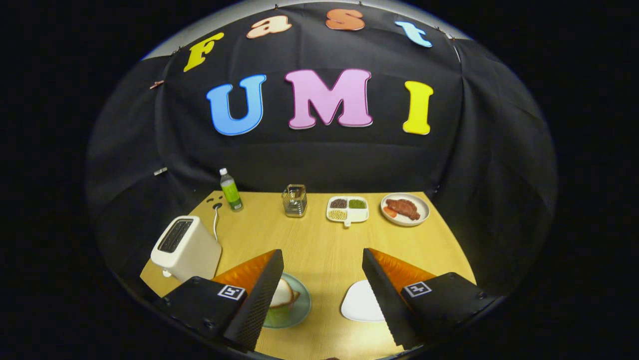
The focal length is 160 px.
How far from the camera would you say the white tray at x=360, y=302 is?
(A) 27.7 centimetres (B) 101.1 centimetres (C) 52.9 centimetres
A
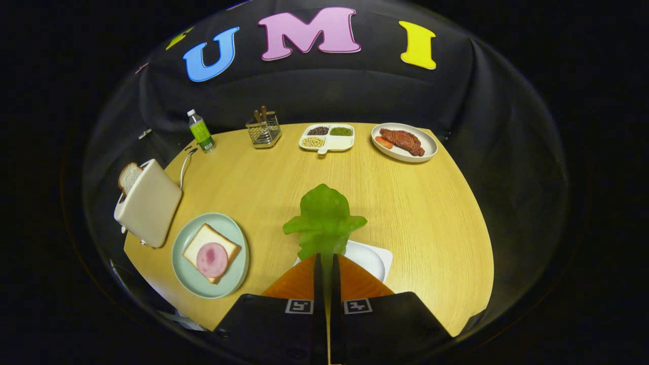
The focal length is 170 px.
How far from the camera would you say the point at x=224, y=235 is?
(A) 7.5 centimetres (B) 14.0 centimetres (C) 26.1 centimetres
C
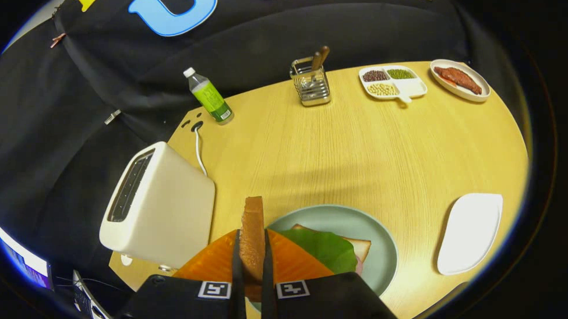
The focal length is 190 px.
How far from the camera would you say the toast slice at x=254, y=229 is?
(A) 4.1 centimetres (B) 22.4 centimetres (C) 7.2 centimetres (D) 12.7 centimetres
D
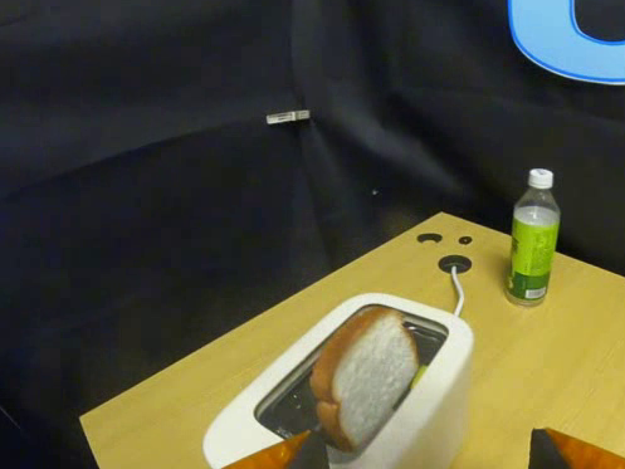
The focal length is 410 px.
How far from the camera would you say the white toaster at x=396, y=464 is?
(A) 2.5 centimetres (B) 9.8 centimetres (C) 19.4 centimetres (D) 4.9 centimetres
C
